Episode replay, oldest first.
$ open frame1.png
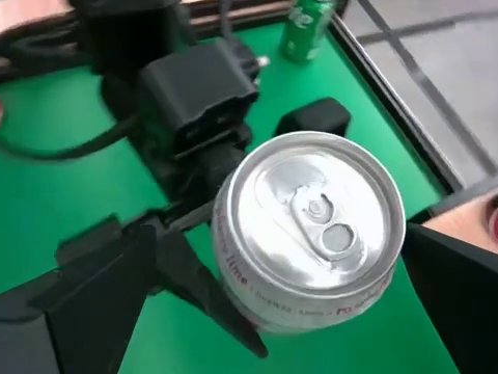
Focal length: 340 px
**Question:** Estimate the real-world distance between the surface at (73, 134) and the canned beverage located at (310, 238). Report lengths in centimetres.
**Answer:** Close to 46.9 centimetres.

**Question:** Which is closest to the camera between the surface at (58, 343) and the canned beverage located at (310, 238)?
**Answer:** The surface at (58, 343) is in front.

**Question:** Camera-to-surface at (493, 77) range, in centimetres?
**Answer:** I'd say 184.7 centimetres.

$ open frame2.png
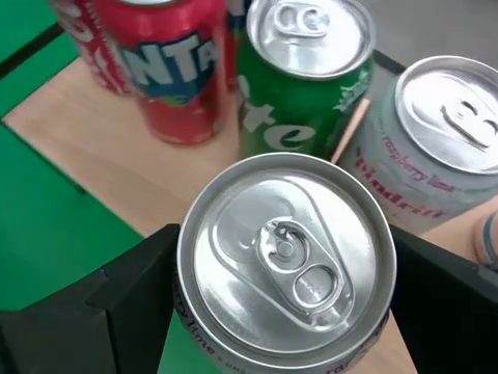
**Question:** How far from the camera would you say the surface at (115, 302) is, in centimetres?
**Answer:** Around 6.1 centimetres.

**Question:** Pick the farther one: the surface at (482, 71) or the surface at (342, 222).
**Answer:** I think the surface at (482, 71).

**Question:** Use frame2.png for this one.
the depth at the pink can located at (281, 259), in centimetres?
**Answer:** Around 8.7 centimetres.

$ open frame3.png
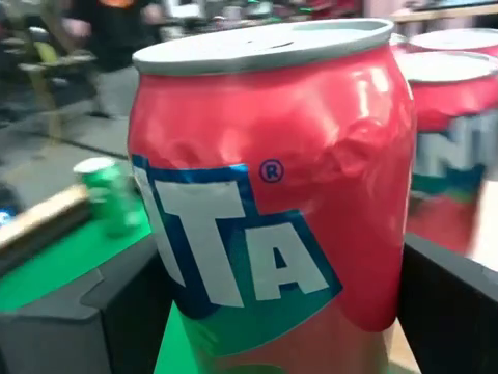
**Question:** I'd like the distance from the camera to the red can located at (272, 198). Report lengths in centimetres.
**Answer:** About 5.9 centimetres.

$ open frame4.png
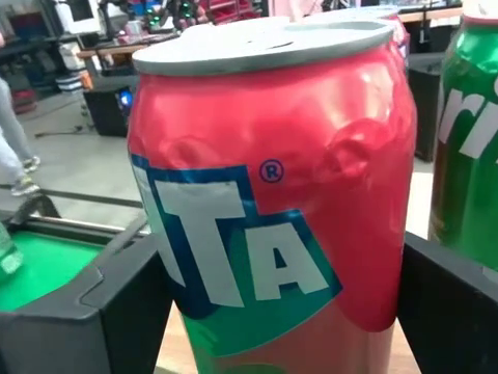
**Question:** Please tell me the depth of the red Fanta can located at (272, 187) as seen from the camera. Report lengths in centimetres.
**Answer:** Roughly 5.7 centimetres.

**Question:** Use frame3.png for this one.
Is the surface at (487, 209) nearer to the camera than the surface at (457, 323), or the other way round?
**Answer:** The surface at (457, 323).

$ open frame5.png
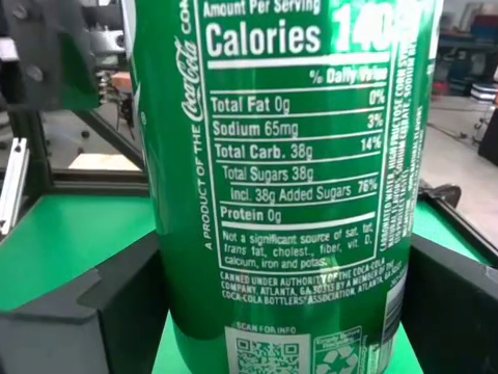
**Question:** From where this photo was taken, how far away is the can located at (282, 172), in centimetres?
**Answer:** Looks like 5.9 centimetres.

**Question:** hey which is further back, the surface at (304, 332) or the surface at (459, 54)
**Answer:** The surface at (459, 54) is farther.

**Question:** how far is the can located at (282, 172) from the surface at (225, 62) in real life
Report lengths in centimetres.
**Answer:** 2.1 centimetres

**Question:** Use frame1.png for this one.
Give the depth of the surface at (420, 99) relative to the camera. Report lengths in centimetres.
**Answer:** Around 171.6 centimetres.

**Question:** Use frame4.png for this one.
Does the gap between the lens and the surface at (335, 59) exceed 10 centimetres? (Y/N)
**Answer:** N

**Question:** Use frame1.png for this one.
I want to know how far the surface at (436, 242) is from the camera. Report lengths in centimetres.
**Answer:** Around 9.0 centimetres.

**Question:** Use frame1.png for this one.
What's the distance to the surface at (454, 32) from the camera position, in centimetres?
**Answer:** About 197.1 centimetres from the camera.

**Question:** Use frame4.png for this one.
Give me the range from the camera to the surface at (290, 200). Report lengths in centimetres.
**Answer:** Maybe 5.8 centimetres.

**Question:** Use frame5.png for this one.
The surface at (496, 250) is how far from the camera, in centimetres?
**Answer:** It's 51.3 centimetres away.

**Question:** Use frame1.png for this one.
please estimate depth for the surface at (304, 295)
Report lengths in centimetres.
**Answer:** It's about 9.5 centimetres away.

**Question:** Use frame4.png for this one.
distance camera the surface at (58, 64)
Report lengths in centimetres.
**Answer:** 499.0 centimetres.

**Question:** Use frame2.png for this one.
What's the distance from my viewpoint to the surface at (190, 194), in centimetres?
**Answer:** Estimated at 23.9 centimetres.

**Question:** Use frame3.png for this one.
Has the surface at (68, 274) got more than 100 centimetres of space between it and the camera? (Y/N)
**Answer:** N

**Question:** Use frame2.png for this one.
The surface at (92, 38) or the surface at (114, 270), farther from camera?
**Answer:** The surface at (92, 38) is deeper.

